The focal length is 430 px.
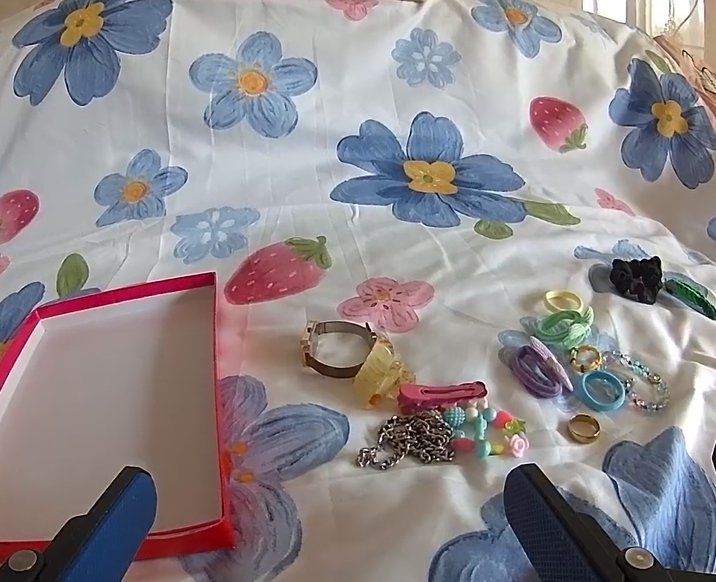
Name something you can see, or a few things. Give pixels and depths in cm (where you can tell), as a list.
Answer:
- silver chain [409,442]
- beaded bracelet [489,433]
- watch [334,346]: 33.0 cm
- pink hair clip [440,393]: 27.0 cm

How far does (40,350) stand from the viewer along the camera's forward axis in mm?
335

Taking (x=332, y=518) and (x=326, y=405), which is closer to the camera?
(x=332, y=518)

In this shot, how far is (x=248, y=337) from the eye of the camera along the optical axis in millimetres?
354

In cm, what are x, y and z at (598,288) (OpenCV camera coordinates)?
(24.1, -0.9, 38.0)

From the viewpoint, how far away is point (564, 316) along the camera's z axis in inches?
12.84

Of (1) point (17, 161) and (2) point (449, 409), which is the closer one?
(2) point (449, 409)

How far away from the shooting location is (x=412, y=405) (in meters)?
0.263

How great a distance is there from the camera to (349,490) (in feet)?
0.682

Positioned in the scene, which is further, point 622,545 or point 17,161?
point 17,161

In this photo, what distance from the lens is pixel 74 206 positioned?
53.6 cm

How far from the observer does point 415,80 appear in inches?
24.27

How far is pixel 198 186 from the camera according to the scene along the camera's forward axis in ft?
1.848

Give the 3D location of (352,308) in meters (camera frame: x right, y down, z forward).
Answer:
(-0.005, 0.015, 0.368)

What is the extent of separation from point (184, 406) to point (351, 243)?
259 millimetres

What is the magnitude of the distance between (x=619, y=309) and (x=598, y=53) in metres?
0.604

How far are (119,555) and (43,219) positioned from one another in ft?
2.137

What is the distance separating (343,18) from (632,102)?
0.544m
